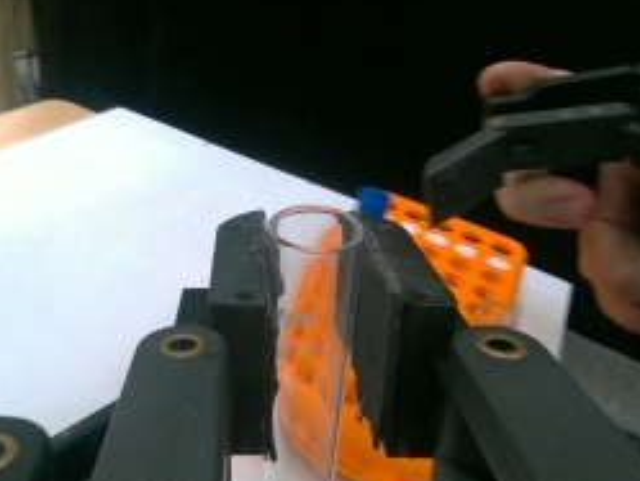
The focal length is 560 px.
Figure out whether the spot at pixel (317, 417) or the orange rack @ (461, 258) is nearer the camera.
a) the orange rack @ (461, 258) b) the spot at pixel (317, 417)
b
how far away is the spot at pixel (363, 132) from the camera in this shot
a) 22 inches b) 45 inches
b
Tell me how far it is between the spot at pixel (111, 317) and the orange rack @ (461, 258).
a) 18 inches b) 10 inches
b
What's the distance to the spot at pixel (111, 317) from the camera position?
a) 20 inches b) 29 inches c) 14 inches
c
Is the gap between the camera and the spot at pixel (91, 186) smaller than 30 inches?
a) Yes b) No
a
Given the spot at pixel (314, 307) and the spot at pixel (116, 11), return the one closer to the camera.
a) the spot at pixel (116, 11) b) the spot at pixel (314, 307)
b
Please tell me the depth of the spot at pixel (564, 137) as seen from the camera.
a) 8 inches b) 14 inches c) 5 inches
a
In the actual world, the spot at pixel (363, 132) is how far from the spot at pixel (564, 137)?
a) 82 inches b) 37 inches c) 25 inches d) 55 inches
b
